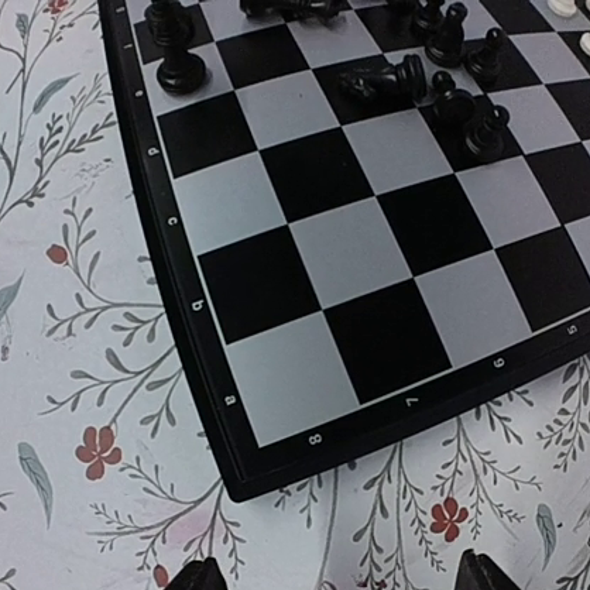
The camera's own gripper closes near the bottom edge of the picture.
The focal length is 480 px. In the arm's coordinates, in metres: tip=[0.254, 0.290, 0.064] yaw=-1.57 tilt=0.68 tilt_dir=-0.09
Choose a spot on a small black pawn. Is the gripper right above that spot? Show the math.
Small black pawn: at (456, 106)
Where the gripper would land: (324, 535)
Offset right in the image ≈ 0.050 m
Offset up in the image ≈ 0.147 m
Image right, in the arm's axes = (cos(yaw), sin(yaw)) = (cos(-1.57), sin(-1.57)) = (0.001, -1.000)
Image up, in the arm's axes = (-sin(yaw), cos(yaw)) = (1.000, 0.001)
Move = offset right × image right + offset up × image up = 0.050 × (0.001, -1.000) + 0.147 × (1.000, 0.001) = (0.147, -0.050) m
Goal = tip + move = (0.254, 0.290) + (0.147, -0.050) = (0.401, 0.240) m
Distance to move = √(0.147² + (-0.050)²) = 0.155 m
Lined up (within 0.02 m)? 0.155 ≥ 0.02, so no
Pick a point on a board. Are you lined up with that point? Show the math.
Board: at (364, 283)
Where the gripper would land: (324, 535)
Offset right in the image ≈ 0.014 m
Offset up in the image ≈ 0.080 m
Image right, in the arm's axes = (cos(yaw), sin(yaw)) = (cos(-1.57), sin(-1.57)) = (0.001, -1.000)
Image up, in the arm's axes = (-sin(yaw), cos(yaw)) = (1.000, 0.001)
Move = offset right × image right + offset up × image up = 0.014 × (0.001, -1.000) + 0.080 × (1.000, 0.001) = (0.080, -0.014) m
Goal = tip + move = (0.254, 0.290) + (0.080, -0.014) = (0.334, 0.276) m
Distance to move = √(0.080² + (-0.014)²) = 0.081 m
Lined up (within 0.02 m)? 0.081 ≥ 0.02, so no
